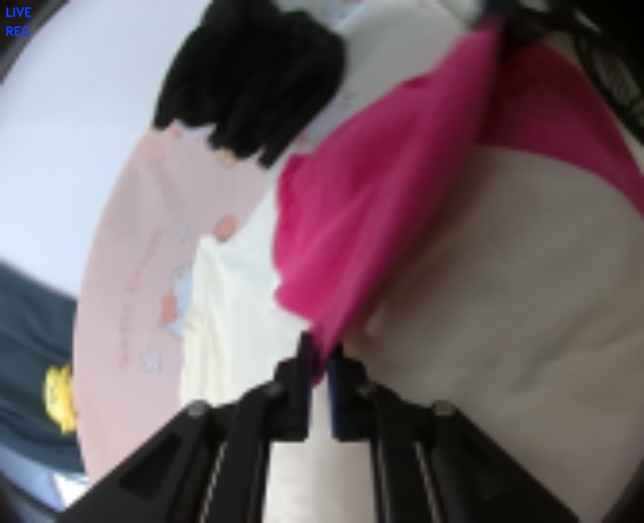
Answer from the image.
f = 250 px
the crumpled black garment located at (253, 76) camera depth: 0.219 m
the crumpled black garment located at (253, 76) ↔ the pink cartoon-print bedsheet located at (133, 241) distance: 0.454 m
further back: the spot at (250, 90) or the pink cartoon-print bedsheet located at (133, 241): the pink cartoon-print bedsheet located at (133, 241)
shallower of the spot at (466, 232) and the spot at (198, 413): the spot at (198, 413)
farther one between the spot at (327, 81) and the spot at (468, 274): the spot at (327, 81)
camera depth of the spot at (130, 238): 0.452 m
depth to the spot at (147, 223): 0.463 m
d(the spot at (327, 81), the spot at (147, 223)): 0.482 m
